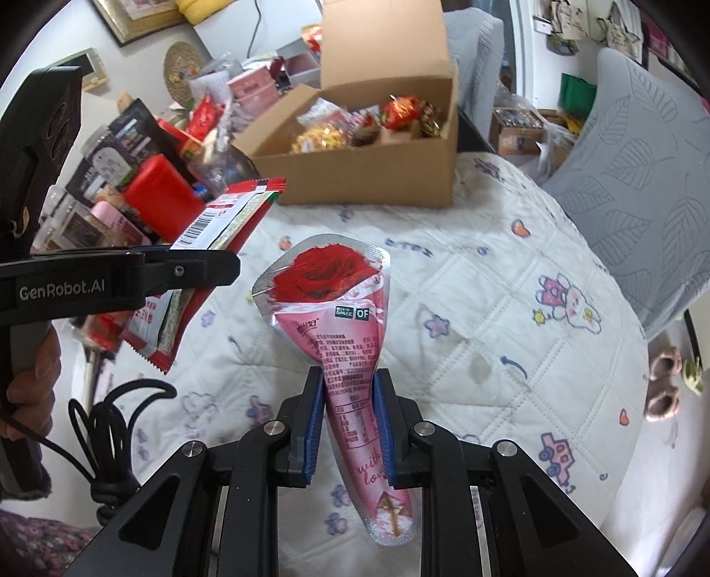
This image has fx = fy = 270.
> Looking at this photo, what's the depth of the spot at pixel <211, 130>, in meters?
0.441 m.
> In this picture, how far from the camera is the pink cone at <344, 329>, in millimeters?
121 mm.
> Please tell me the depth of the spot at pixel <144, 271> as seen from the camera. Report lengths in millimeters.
70 mm.
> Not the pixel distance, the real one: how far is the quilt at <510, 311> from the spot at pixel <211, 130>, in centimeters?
61.8 cm.
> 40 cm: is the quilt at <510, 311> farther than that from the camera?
No.
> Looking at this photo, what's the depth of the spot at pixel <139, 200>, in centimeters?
30.9 cm.
